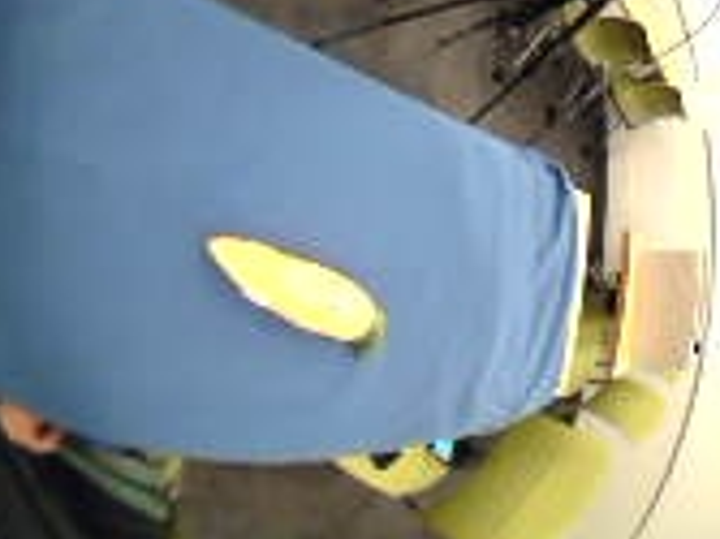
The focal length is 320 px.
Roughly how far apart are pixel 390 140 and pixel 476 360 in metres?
0.350

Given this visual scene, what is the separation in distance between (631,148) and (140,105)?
9.638ft

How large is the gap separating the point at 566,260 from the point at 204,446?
664 mm

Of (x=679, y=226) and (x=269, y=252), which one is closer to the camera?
(x=269, y=252)

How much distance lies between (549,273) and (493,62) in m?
1.354

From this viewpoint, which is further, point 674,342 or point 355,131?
point 674,342

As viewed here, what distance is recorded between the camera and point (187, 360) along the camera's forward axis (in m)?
0.301

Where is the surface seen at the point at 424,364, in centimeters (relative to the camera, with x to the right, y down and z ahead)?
(8.4, 13.1, 44.0)

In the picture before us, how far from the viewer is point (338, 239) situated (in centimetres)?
35.7

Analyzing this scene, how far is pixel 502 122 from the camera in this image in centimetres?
148.6

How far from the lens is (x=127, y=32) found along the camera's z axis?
8.53 inches

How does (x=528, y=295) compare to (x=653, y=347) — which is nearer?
(x=528, y=295)

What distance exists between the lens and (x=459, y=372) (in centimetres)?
47.3

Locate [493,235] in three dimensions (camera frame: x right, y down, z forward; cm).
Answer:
(20.4, -4.6, 47.4)

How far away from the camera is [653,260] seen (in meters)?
0.822

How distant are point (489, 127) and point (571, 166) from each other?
838mm

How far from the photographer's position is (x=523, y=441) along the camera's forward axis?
0.916 m

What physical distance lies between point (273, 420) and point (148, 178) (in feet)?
0.895

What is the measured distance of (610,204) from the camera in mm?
2128

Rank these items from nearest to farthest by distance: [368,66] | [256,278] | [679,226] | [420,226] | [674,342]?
1. [256,278]
2. [420,226]
3. [674,342]
4. [368,66]
5. [679,226]

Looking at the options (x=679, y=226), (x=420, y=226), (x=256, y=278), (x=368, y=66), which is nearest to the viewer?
(x=256, y=278)

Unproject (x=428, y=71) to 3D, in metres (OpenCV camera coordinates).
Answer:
(0.284, -0.830, 1.180)

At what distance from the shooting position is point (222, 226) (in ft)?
0.978
